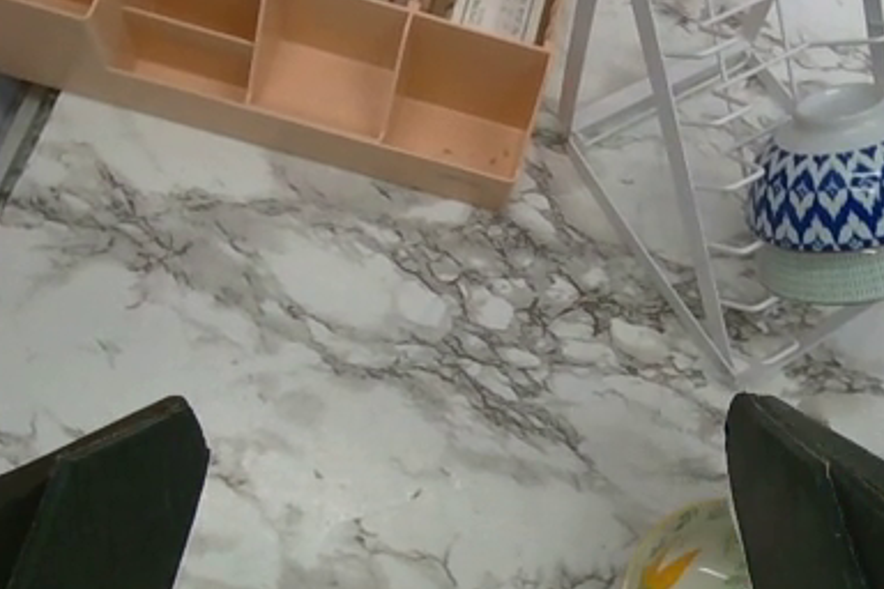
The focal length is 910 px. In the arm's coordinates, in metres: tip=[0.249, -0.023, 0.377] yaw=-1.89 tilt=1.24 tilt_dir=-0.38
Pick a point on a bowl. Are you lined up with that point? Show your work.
Bowl: pixel (859, 173)
Spot straight below the gripper: (379, 575)
Offset right in the picture: about 0.221 m
Offset up in the picture: about 0.178 m
Picture right, in the arm's axes = (cos(yaw), sin(yaw)) = (cos(-1.89), sin(-1.89)) = (-0.314, -0.949)
Picture up, in the arm's axes = (-sin(yaw), cos(yaw)) = (0.949, -0.314)
Move = offset right * picture right + offset up * picture up = 0.221 * (-0.314, -0.949) + 0.178 * (0.949, -0.314) = (0.100, -0.266) m
Goal = tip + move = (0.249, -0.023) + (0.100, -0.266) = (0.349, -0.289) m
Distance to move = sqrt(0.100^2 + (-0.266)^2) = 0.284 m
Lined up (within 0.02 m)? 0.284 >= 0.02, so no
